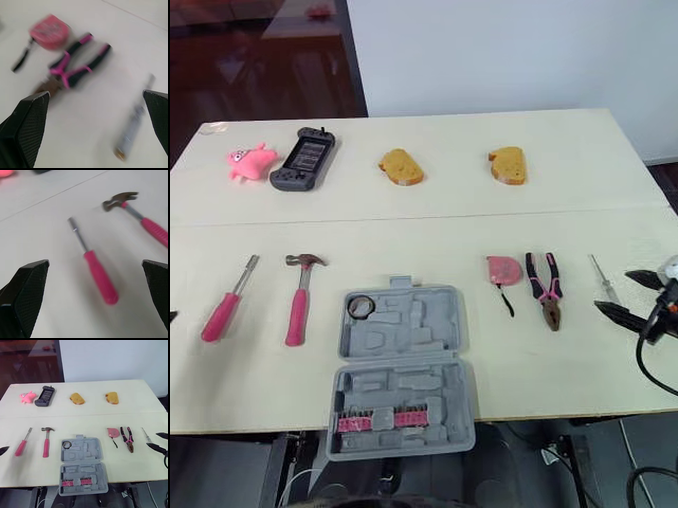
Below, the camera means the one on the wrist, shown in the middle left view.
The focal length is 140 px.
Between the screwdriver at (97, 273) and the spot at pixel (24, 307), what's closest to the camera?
the spot at pixel (24, 307)
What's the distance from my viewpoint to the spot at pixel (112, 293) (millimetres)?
178 mm
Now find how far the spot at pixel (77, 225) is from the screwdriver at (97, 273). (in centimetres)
10.9 cm
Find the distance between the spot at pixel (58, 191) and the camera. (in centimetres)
32.3 cm
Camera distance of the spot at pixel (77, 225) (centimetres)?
26.1 cm
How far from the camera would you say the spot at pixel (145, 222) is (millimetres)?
234 mm
